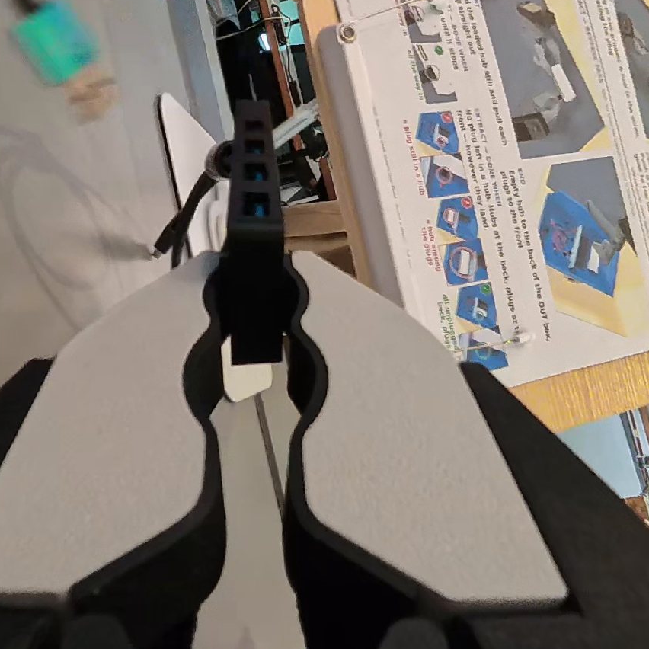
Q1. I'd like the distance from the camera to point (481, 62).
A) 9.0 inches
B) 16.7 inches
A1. B) 16.7 inches

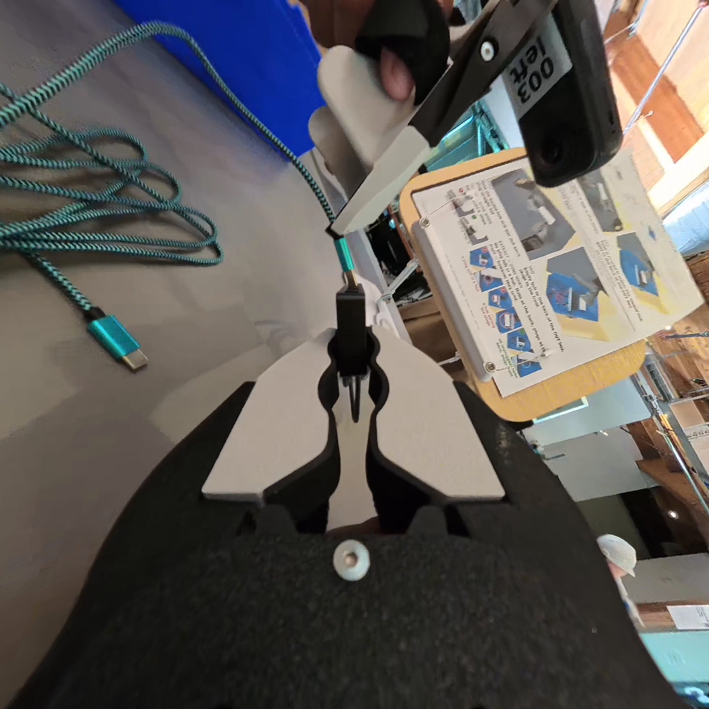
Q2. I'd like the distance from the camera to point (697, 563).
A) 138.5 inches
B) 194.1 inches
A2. B) 194.1 inches

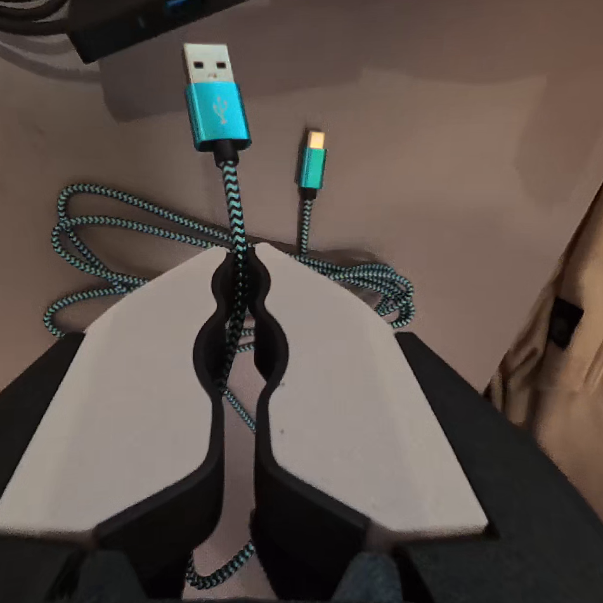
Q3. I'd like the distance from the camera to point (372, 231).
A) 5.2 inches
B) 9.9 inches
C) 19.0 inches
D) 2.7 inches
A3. B) 9.9 inches

